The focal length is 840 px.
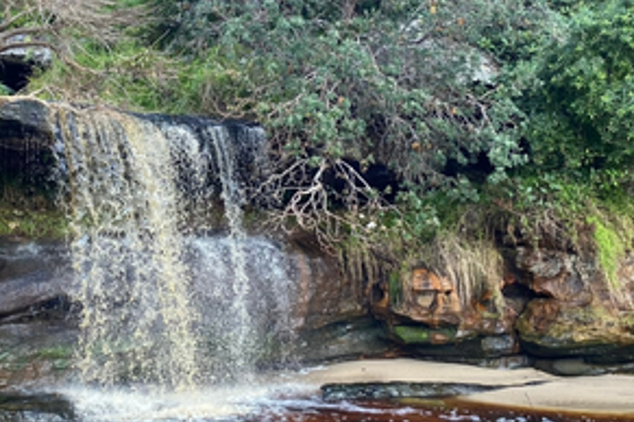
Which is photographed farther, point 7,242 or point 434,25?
point 434,25

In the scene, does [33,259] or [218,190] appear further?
[218,190]

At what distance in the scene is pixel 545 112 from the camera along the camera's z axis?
10387mm

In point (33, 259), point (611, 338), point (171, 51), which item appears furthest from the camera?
point (171, 51)

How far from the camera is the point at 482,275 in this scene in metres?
9.97

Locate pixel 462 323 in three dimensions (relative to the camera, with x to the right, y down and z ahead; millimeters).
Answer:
(1629, 1266, 9960)

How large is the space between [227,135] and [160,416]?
348 centimetres

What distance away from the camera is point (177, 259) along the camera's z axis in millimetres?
9219

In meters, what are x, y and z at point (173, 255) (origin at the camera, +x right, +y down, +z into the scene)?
(-1.59, 0.49, 9.19)

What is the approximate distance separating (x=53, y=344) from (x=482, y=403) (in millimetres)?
4364

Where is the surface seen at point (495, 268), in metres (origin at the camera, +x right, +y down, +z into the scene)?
(2.02, 0.65, 10.06)

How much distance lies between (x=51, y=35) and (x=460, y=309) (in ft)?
18.7

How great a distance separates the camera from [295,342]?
989 centimetres

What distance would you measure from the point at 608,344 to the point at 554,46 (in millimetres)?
3471

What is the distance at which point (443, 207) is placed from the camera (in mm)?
10531

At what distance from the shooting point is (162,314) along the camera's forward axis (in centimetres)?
901

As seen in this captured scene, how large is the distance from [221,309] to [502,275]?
130 inches

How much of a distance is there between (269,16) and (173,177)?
7.77 feet

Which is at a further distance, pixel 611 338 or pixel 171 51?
pixel 171 51

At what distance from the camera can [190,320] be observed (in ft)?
30.0

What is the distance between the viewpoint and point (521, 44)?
1070 cm

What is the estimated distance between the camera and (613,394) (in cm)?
912

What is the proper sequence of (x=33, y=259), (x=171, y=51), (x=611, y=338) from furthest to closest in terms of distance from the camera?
(x=171, y=51)
(x=611, y=338)
(x=33, y=259)
